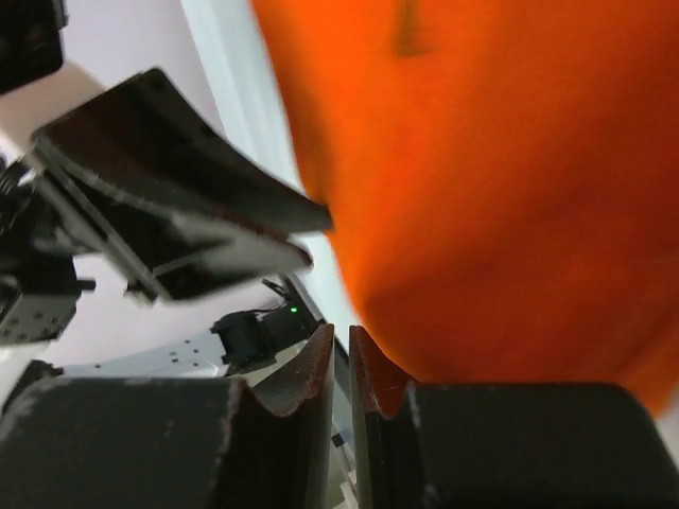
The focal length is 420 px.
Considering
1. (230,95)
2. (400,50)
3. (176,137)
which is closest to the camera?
(400,50)

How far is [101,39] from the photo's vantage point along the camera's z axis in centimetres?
60.0

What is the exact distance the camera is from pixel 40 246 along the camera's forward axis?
26.3 cm

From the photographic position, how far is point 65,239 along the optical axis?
10.23 inches

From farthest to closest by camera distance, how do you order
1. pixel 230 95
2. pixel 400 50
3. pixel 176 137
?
pixel 230 95
pixel 176 137
pixel 400 50

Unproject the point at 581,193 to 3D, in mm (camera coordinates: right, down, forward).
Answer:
(73, -18, 118)

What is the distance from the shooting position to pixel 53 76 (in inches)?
7.25

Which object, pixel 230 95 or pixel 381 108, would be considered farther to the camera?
pixel 230 95

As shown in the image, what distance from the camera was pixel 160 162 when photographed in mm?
197

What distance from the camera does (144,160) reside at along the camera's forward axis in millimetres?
191

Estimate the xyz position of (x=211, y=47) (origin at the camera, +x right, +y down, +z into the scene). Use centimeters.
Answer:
(-16.8, -27.7, 54.5)

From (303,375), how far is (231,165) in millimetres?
143

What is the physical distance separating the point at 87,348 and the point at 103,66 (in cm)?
56.4

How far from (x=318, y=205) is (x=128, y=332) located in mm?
808

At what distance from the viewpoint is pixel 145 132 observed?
199mm

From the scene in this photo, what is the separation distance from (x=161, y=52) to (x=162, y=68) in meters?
0.02

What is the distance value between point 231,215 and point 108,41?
58.8cm

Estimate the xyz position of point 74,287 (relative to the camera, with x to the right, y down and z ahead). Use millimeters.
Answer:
(-188, 25, 291)

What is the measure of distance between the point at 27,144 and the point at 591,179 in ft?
0.74

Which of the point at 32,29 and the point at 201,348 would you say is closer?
the point at 32,29

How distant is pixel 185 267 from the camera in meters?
0.20

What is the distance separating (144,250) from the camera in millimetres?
194

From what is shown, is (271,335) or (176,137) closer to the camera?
(176,137)
